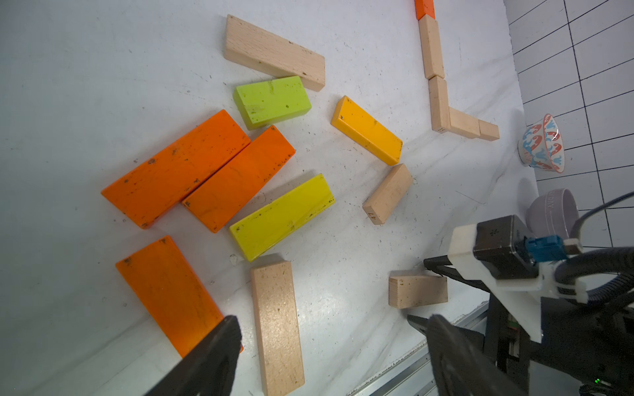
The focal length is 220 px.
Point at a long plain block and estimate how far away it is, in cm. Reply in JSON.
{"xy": [277, 326], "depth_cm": 16.9}
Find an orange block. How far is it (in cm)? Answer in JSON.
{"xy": [167, 292], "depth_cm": 13.6}
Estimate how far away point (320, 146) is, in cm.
22.2
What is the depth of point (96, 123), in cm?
13.6
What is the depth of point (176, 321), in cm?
13.7
